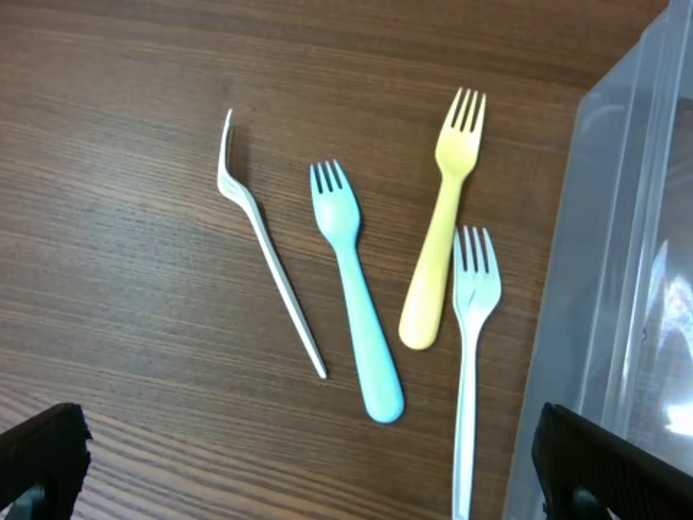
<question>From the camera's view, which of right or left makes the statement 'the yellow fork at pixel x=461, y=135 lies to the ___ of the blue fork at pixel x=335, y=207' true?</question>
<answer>right</answer>
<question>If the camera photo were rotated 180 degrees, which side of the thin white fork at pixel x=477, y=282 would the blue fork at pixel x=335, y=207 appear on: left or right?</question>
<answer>right</answer>
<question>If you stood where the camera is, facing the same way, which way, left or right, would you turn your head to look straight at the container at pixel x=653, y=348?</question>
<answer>right</answer>
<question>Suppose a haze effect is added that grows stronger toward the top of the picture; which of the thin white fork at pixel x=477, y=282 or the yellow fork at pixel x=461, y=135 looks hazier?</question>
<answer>the yellow fork</answer>
